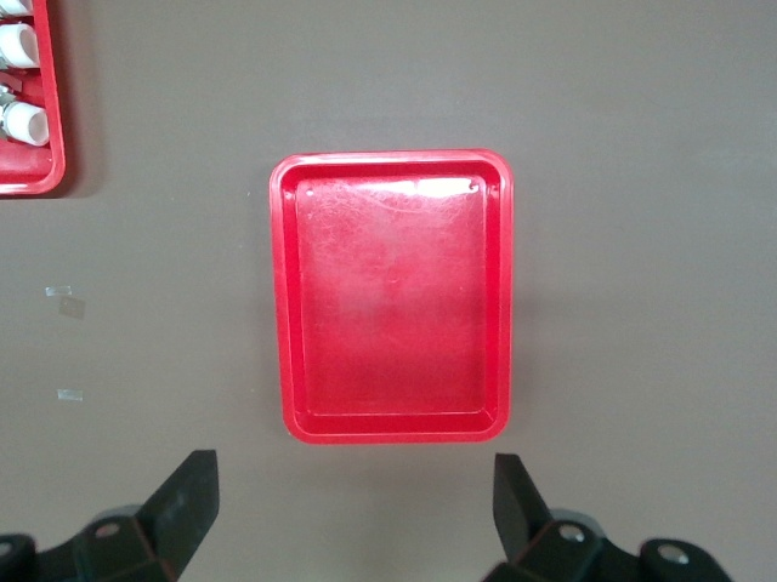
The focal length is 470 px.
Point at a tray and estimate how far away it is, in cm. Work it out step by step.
Position in the image: (392, 241)
Opposite edges: (390, 152), (394, 441)
Size in the image = sqrt((394 - 390)**2 + (441 - 152)**2) = 289 px
Real size ~ 32.9 cm
Distance from the camera = focal length * real size / size in the image = 470 * 32.9 / 289 = 53.5 cm
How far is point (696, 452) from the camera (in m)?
0.575
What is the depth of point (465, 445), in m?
0.579
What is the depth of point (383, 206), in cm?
53.7
